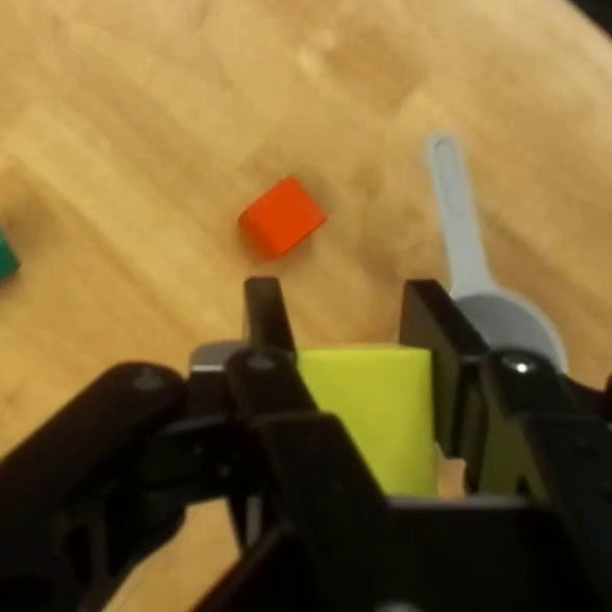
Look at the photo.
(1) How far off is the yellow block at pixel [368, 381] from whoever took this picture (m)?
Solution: roughly 0.145 m
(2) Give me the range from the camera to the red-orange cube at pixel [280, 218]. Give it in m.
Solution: roughly 0.416 m
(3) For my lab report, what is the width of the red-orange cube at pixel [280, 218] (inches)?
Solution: roughly 1.6 in
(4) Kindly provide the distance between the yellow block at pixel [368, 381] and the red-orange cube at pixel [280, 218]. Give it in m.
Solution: roughly 0.274 m
